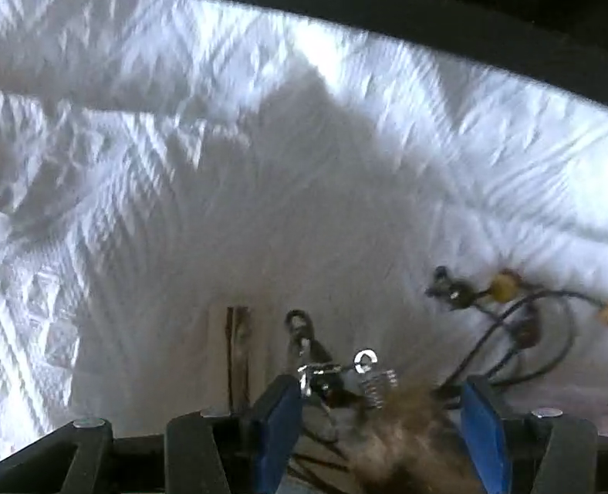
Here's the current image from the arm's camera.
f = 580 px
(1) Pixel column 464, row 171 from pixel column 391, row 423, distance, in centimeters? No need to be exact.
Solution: 9 cm
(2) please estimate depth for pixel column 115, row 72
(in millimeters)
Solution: 209 mm
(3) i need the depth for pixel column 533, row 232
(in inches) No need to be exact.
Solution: 8 in
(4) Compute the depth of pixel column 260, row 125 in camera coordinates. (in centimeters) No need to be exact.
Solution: 20 cm
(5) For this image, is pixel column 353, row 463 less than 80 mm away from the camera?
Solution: No
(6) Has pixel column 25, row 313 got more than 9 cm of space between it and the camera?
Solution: Yes
